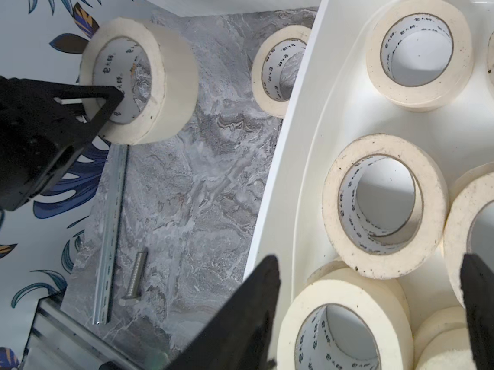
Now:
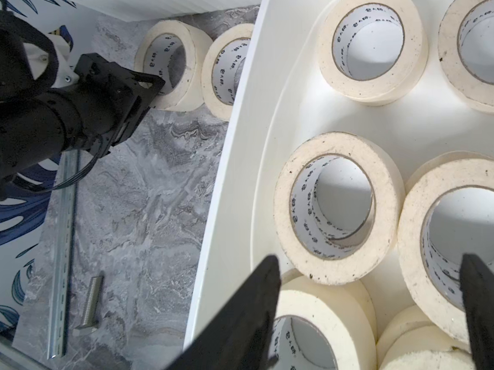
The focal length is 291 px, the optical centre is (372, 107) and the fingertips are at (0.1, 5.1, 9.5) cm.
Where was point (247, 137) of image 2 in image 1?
[298, 133]
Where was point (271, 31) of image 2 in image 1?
[327, 35]
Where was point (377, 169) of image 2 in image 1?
[426, 172]
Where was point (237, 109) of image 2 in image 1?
[292, 106]
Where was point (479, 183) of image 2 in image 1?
out of view
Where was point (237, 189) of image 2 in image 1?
[287, 181]
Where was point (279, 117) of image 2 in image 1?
[326, 116]
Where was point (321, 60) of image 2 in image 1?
[369, 64]
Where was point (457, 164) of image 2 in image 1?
out of view
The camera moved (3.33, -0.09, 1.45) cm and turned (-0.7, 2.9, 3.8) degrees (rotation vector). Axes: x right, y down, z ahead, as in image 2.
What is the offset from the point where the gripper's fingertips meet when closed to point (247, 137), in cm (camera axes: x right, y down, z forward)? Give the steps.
Match in image 1: (298, 133)
Lens distortion: small
With the camera's turn undone = (298, 133) rotated by (0.7, -2.9, -3.8) degrees = (284, 135)
Disparity in x = 284 - 247 = 37 px
Pixels from centre = 284 - 372 = -88 px
Depth = (focal length · move right - pixels from centre · move ahead) / disparity = (291 · 3.33 - (-88) · 1.45) / 37 = (969.03 - (-127.6)) / 37 = 1096.63 / 37 = 29.6 cm
Right of the camera ≈ -12.8 cm
Down from the camera ≈ 2.9 cm
From the fingertips = (right, down, depth) - fingertips = (-12.8, 2.9, 29.6) - (0.1, 5.1, 9.5) = (-12.9, -2.2, 20.1) cm
Between the fingers? no
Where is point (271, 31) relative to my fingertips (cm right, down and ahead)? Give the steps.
Match in image 1: (327, 35)
Lens distortion: small
With the camera's turn undone = (327, 35) rotated by (0.7, -2.9, -3.8) degrees = (307, 34)
Disparity in x = 307 - 271 = 36 px
Pixels from centre = 307 - 372 = -65 px
Depth = (focal length · move right - pixels from centre · move ahead) / disparity = (291 · 3.33 - (-65) · 1.45) / 36 = (969.03 - (-94.25)) / 36 = 1063.28 / 36 = 29.5 cm
Right of the camera ≈ -10.2 cm
Down from the camera ≈ -7.2 cm
From the fingertips = (right, down, depth) - fingertips = (-10.2, -7.2, 29.5) - (0.1, 5.1, 9.5) = (-10.3, -12.3, 20.0) cm
Between the fingers? no
